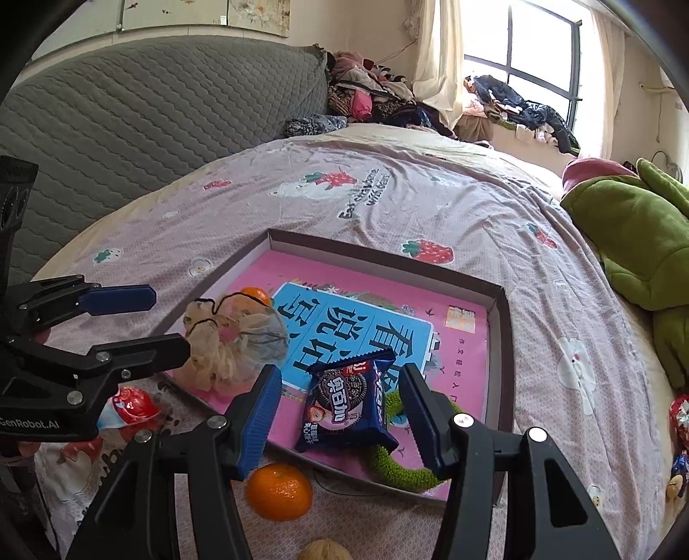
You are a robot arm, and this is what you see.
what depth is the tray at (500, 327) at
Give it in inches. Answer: Roughly 9.1 in.
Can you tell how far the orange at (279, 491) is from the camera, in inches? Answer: Roughly 4.7 in.
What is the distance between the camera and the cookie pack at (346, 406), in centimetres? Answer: Roughly 15.5 cm.
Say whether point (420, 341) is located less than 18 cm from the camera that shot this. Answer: No.
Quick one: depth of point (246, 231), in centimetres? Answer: Roughly 37.9 cm.
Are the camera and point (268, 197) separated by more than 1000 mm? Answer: No.
